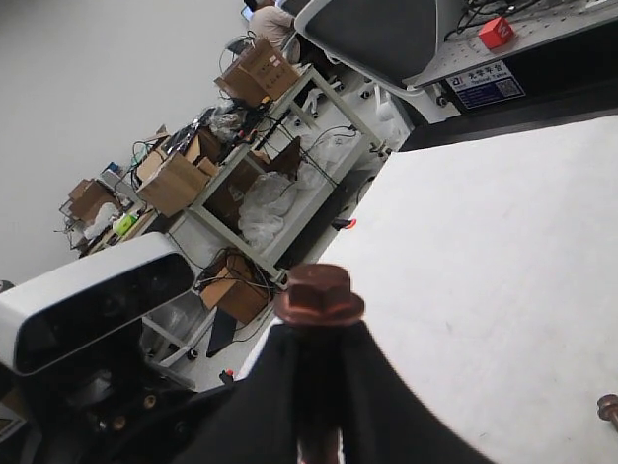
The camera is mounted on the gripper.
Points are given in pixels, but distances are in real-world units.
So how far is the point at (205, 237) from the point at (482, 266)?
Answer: 246.9 centimetres
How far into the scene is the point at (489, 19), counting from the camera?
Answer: 75.9 centimetres
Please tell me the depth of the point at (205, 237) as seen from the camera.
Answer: 285.8 centimetres
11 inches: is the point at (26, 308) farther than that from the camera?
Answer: no
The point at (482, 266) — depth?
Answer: 51.9 centimetres
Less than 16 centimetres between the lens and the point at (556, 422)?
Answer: no
